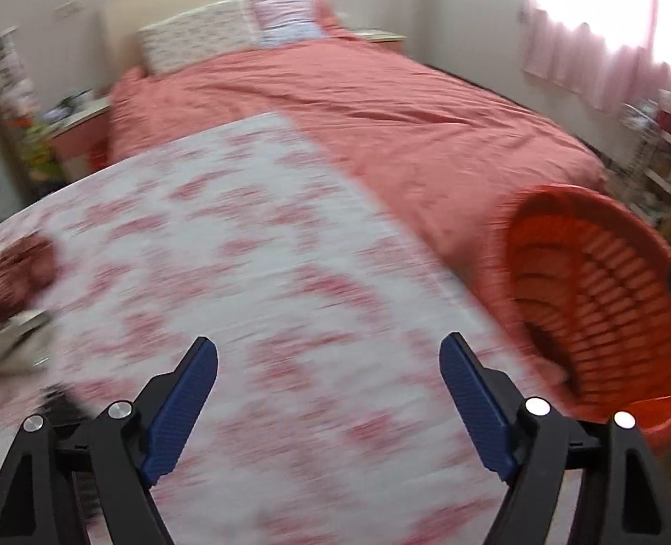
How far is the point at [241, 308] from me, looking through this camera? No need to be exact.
21 cm.
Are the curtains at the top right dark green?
No, they're pink.
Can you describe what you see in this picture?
I see a bedroom with a coral-covered bed and pillows, a white and pinkish-red patterned surface in front of it, an orange-red basket to the right, a curtained window, and two dark gripper fingers with blue pads in the foreground.
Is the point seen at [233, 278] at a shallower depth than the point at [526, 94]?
Yep.
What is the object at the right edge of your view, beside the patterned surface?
It is a round, slatted plastic basket, orange-red in colour.
